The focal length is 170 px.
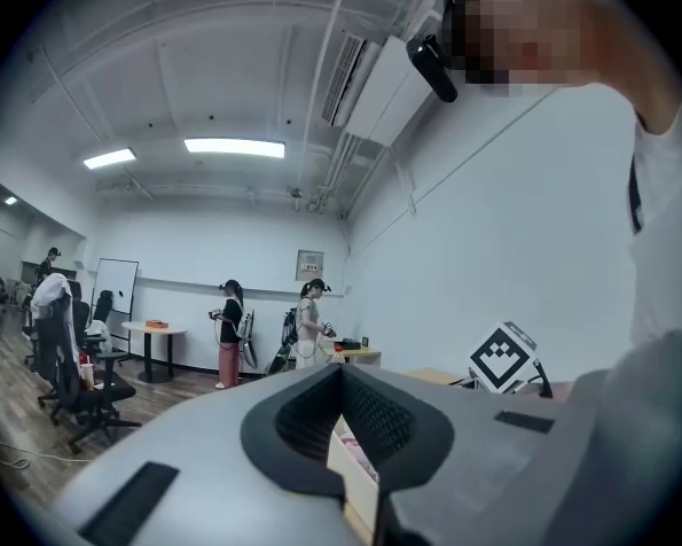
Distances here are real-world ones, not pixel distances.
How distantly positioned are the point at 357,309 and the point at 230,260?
7.353 feet

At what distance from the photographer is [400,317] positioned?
1568mm

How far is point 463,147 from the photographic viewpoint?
976 millimetres

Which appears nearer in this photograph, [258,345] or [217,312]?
[217,312]

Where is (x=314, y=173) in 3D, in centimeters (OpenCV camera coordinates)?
(-42.7, -160.7, 259.3)

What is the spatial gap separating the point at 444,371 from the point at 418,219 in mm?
1253

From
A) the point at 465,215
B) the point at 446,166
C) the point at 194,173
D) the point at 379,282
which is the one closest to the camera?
the point at 465,215

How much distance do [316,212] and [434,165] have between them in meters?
2.409

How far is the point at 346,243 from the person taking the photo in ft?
10.957

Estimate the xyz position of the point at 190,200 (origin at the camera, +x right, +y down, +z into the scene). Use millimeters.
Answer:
(-2856, -1413, 2590)

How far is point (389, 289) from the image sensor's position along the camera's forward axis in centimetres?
182.4

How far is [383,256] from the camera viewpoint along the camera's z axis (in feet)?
6.625

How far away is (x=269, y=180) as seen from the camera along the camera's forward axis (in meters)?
2.689

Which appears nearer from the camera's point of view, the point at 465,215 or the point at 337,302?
the point at 465,215

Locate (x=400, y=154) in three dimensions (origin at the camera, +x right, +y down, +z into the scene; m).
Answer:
(0.713, -1.446, 1.821)

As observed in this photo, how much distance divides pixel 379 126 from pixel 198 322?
3682mm

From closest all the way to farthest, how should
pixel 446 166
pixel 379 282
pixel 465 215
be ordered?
1. pixel 465 215
2. pixel 446 166
3. pixel 379 282

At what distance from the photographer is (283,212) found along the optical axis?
310.9 cm

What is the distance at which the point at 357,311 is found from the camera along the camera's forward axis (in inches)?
100.84

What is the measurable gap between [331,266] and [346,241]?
1.980ft

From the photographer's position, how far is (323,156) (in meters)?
2.181

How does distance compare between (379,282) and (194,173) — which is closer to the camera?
(379,282)

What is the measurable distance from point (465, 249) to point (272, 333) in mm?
2845
